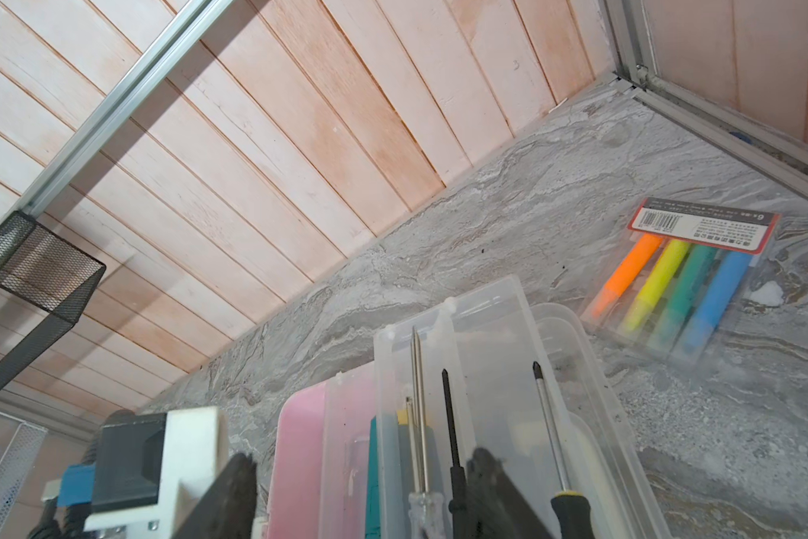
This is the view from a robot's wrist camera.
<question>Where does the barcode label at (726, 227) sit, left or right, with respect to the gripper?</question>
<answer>right</answer>
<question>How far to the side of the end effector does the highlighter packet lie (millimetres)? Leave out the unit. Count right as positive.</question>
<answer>270</answer>
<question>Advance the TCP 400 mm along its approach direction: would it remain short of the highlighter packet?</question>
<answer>no</answer>
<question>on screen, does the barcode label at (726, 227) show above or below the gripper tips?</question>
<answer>above</answer>
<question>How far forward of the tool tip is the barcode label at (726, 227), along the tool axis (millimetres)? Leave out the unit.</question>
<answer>229</answer>
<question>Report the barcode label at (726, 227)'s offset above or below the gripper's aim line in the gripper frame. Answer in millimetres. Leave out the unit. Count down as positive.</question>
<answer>44</answer>
